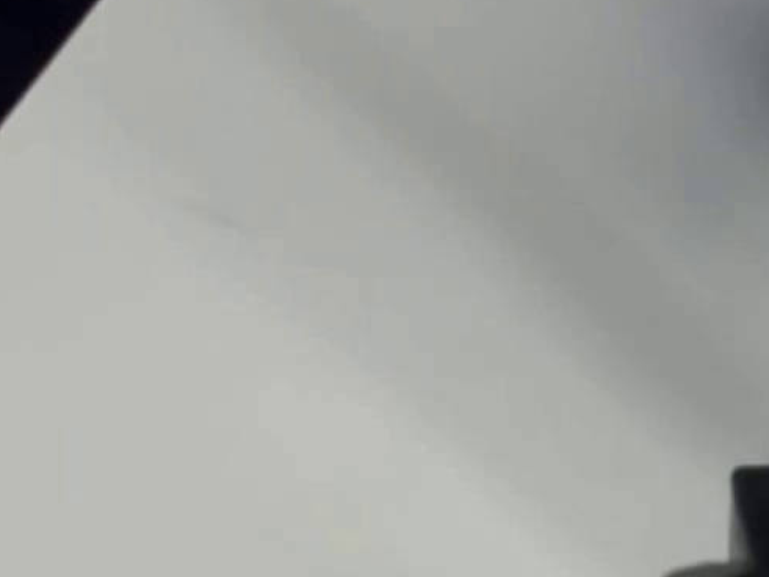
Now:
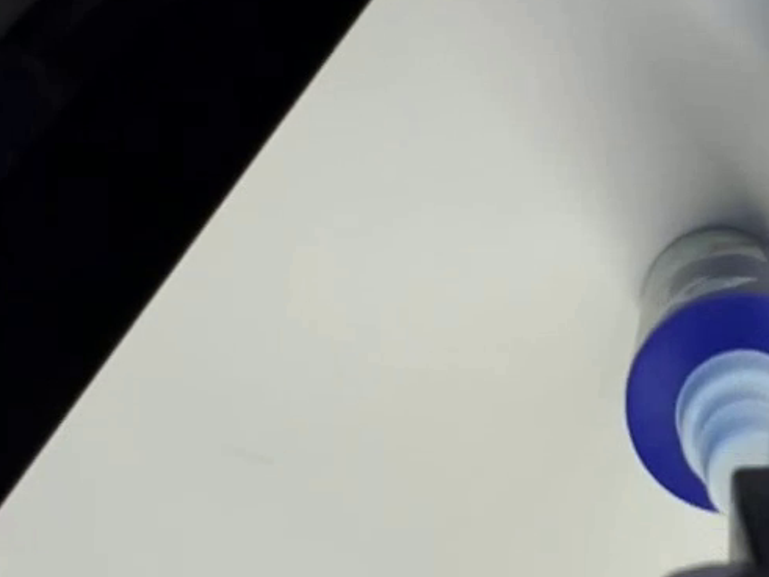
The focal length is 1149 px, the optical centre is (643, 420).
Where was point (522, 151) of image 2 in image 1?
out of view
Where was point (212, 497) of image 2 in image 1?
[177, 289]
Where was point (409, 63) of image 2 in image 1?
out of view
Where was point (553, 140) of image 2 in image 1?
out of view
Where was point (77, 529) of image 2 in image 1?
out of view
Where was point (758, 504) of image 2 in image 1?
on the gripper
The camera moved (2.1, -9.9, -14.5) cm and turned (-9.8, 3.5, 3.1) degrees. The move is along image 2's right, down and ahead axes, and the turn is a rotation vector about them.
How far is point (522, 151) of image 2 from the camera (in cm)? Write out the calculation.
Same point in image 1: out of view, so can't triangulate
Estimated depth ~ 37.7 cm
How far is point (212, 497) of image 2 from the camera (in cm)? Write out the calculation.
Same point in image 1: (177, 289)
Lens distortion: small
With the camera's turn undone = (177, 289) rotated by (9.8, -3.5, -3.1) degrees = (63, 107)
Disparity in y = 107 - 497 = -390 px
Pixels from centre = 107 - 420 = -313 px
Depth = (focal length * move down - pixels from centre * move ahead) / disparity = (1149 * (-9.9) - (-313) * (-14.5)) / (-390) = (-11375.1 - 4538.5) / (-390) = -15913.6 / (-390) = 40.8 cm
